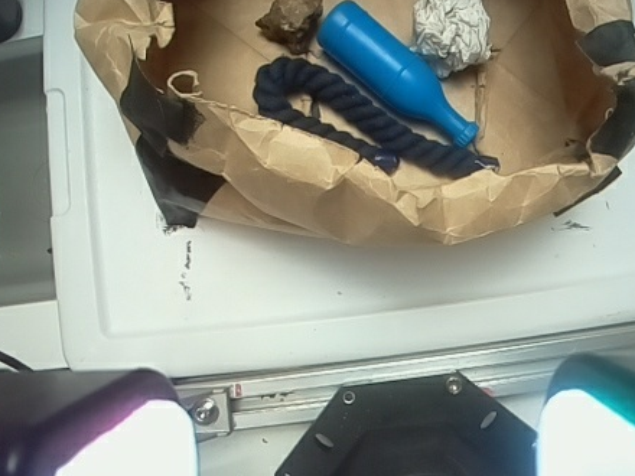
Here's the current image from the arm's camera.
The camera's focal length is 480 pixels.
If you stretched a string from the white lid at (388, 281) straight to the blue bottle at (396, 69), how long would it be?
Close to 12.7 cm.
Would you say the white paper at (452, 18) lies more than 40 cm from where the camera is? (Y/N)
N.
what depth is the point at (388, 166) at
Looks like 28.9 cm.
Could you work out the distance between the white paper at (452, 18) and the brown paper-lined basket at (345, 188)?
Best guess: 14.7 cm.
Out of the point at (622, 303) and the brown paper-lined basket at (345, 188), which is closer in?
The brown paper-lined basket at (345, 188), I think.
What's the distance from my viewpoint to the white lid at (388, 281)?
The white lid at (388, 281) sits about 29.2 cm away.
